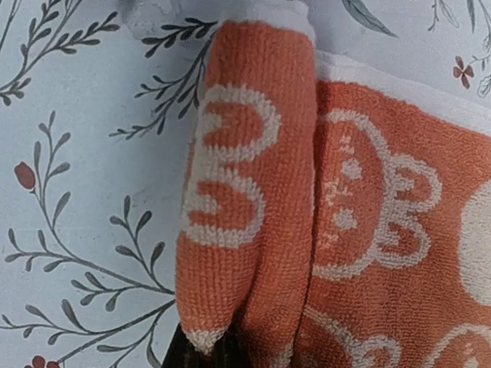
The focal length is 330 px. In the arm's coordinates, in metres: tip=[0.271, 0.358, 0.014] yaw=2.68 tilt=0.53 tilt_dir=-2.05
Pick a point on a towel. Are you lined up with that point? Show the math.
Towel: at (347, 224)
Going straight down, the gripper lands at: (207, 332)
Offset right in the picture ≈ 0.044 m
Offset up in the picture ≈ 0.033 m
Picture right, in the arm's axes = (cos(yaw), sin(yaw)) = (cos(2.68), sin(2.68)) = (-0.895, 0.445)
Picture up, in the arm's axes = (-sin(yaw), cos(yaw)) = (-0.445, -0.895)
Move = offset right · picture right + offset up · picture up = 0.044 · (-0.895, 0.445) + 0.033 · (-0.445, -0.895) = (-0.054, -0.010) m
Target = tip + move = (0.271, 0.358) + (-0.054, -0.010) = (0.217, 0.348) m
Distance to move = √((-0.054)² + (-0.010)²) = 0.055 m
Lined up (within 0.02 m)? 0.055 ≥ 0.02, so no
